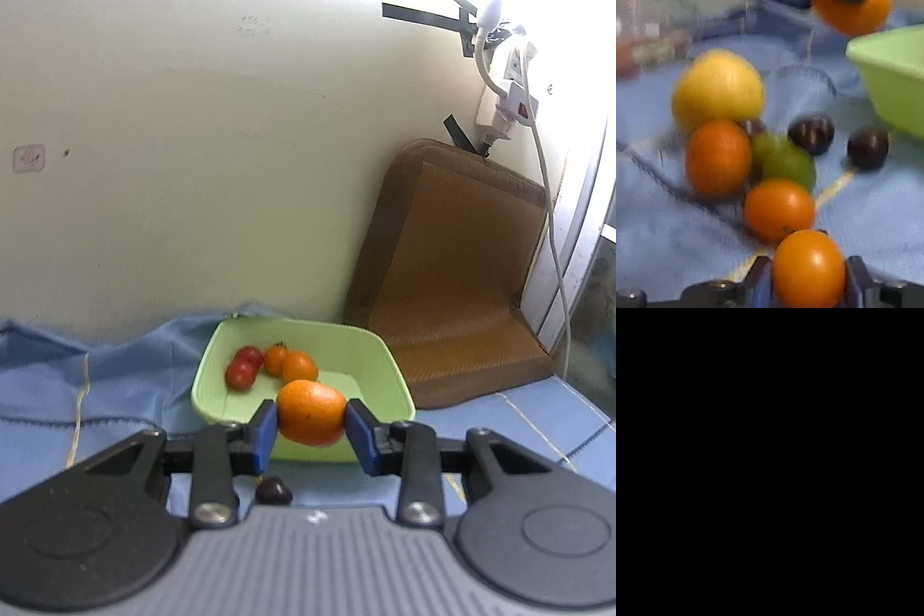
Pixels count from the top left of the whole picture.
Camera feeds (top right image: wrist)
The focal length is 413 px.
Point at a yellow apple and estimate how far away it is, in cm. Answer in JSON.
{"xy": [716, 86], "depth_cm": 24.0}
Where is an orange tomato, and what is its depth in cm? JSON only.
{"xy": [809, 273], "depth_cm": 12.2}
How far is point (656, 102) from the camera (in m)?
0.345
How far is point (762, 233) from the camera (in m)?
0.181
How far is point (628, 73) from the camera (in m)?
0.433
